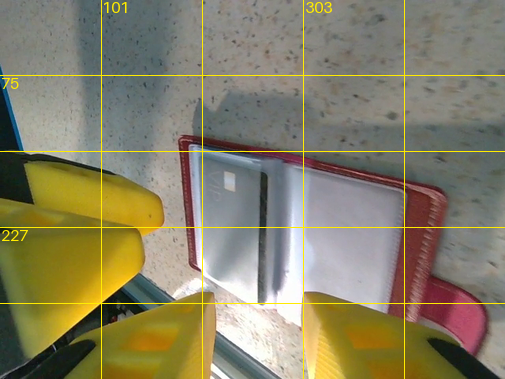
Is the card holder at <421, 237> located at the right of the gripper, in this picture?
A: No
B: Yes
B: Yes
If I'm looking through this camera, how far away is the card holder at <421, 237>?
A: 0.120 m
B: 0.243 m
A: 0.120 m
